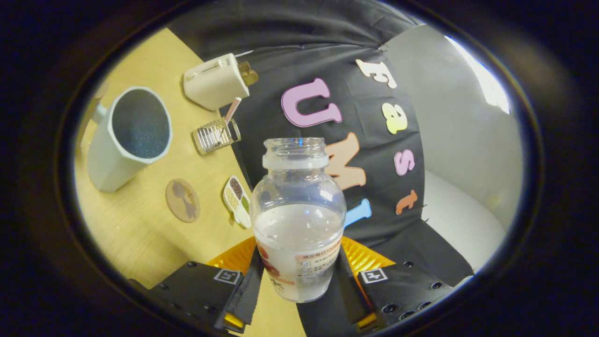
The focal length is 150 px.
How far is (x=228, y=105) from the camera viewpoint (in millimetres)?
647

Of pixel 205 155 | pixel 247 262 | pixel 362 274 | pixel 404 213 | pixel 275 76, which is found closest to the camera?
pixel 362 274

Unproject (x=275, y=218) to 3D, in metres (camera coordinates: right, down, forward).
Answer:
(-0.016, 0.030, 0.085)

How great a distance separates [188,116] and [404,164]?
1279mm

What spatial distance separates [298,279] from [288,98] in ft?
2.735

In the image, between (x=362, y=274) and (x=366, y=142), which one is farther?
(x=366, y=142)

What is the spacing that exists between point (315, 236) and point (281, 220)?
23 mm

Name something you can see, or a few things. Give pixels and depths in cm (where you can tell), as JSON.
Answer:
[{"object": "cream toaster", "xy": [216, 82], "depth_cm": 27.8}, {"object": "small divided dish", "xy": [237, 201], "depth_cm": 38.4}, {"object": "striped straw", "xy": [232, 109], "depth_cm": 27.4}, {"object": "wooden tabletop", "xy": [135, 238]}, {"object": "clear ribbed glass", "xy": [216, 135]}]

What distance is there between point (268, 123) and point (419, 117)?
1.280 m

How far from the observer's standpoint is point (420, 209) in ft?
3.682

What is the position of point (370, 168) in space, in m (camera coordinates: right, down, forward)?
(0.413, -0.039, 0.890)

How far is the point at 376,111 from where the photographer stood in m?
0.852

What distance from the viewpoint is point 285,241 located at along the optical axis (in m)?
0.082

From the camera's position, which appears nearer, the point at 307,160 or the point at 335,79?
the point at 307,160

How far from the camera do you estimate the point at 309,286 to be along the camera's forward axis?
95 millimetres

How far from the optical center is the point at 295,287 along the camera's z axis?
0.310 feet

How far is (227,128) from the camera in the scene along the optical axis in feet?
1.005

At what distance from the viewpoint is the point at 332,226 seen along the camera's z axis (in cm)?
8.8
